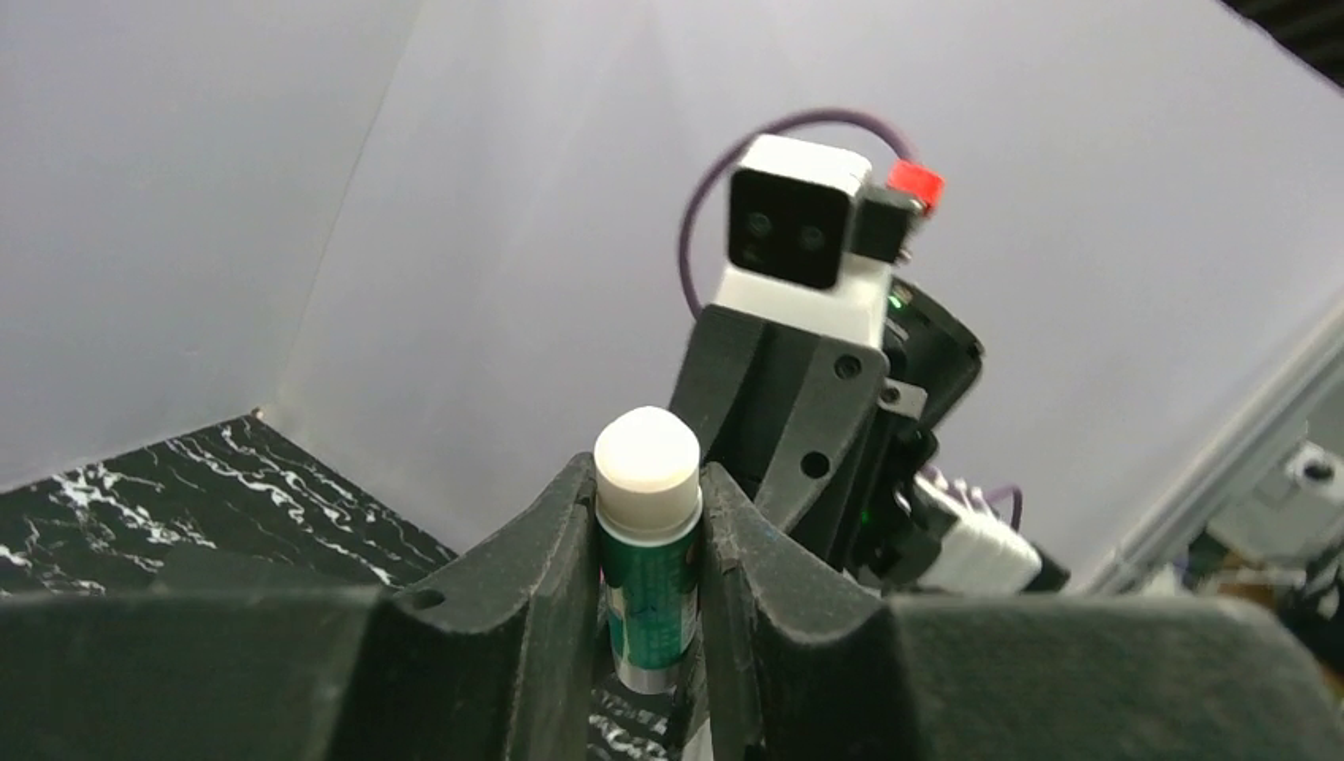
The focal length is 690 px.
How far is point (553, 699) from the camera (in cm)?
7.9
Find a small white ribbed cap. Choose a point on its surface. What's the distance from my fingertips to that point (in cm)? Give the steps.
Where the fingertips would meet: at (648, 468), depth: about 14.9 cm
Small white ribbed cap: at (645, 451), depth: about 11.3 cm
Ahead = object depth - fingertip depth = 11.3 - 14.9 = -3.6 cm
Right of the fingertips: about 0.0 cm
Down from the fingertips: about -0.7 cm
Straight-line distance = sqrt(ahead^2 + right^2 + down^2) = sqrt((-3.6)^2 + 0.0^2 + (-0.7)^2) = 3.7 cm
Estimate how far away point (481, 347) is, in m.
0.869
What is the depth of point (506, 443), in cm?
89.1
